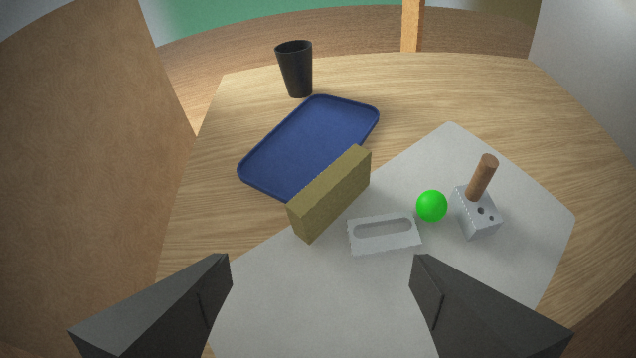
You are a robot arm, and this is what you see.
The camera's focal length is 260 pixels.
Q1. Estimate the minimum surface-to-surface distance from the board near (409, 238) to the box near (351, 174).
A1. Approximately 0.6 inches

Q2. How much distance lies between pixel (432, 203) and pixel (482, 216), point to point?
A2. Approximately 2.8 inches

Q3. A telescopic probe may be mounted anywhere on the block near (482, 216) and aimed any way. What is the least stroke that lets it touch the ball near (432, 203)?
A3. Approximately 0.7 inches

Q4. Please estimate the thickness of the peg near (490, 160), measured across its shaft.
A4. Approximately 0.9 inches

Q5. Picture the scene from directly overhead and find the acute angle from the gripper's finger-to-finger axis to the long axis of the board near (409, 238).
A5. Approximately 6°

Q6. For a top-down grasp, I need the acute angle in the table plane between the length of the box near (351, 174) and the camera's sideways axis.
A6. Approximately 47°

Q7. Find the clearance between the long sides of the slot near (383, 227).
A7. Approximately 0.8 inches

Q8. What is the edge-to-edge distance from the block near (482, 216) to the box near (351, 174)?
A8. Approximately 4.7 inches

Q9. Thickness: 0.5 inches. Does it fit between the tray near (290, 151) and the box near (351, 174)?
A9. No

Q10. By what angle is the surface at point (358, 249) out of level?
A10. Approximately 1°

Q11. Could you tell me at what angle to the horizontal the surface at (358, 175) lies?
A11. Approximately 90°

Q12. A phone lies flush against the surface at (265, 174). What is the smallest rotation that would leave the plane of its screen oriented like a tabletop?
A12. Approximately 0°

